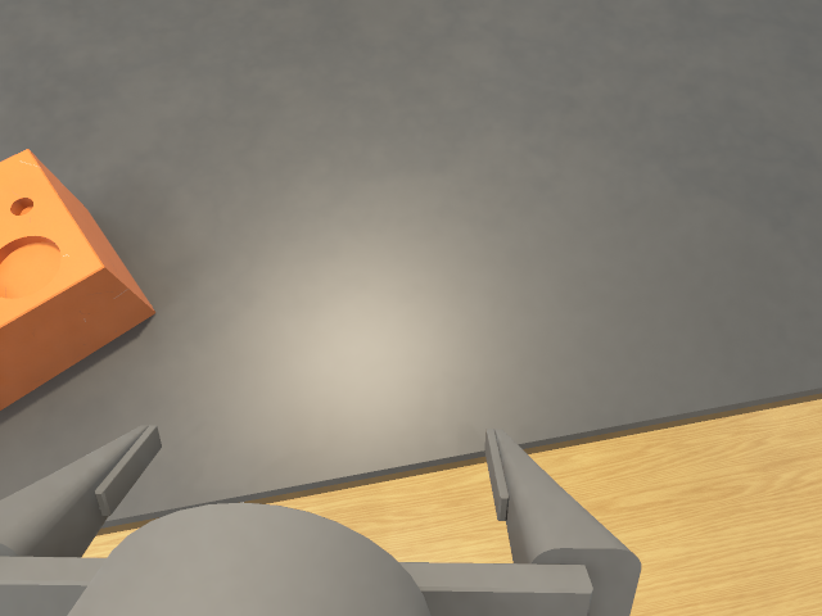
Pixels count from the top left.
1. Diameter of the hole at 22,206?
0.8 cm.
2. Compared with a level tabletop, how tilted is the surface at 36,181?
0°.
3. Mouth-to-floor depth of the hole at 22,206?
0.5 cm.
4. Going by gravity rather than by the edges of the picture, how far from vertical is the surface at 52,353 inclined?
0°.
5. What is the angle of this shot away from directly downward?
24°.
